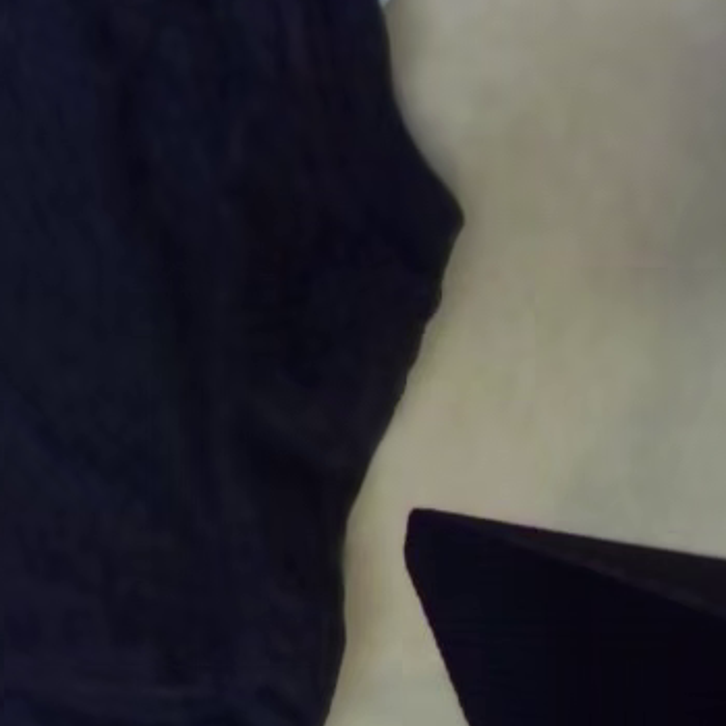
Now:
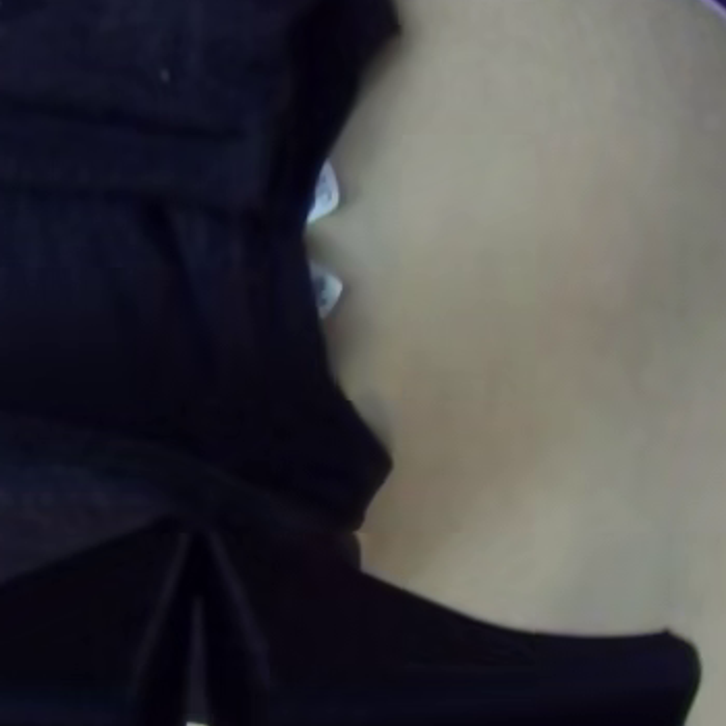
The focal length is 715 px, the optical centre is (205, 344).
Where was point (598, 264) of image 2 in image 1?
out of view
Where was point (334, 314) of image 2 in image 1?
[395, 4]
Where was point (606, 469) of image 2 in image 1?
[697, 230]
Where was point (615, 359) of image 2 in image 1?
[705, 102]
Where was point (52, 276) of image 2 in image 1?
out of view
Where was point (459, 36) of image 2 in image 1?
out of view
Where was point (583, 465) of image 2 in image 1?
[675, 223]
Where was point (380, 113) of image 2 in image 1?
out of view
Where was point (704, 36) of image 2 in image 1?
out of view
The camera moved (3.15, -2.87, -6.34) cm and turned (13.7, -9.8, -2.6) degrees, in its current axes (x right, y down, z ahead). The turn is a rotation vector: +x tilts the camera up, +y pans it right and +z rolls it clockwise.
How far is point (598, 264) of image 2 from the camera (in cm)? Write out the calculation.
In image 1: out of view, so can't triangulate
Depth by eye ≈ 19.6 cm
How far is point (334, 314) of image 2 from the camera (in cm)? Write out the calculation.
In image 1: (395, 4)
Lens distortion: too large to triangulate
Depth by eye ≈ 21.9 cm
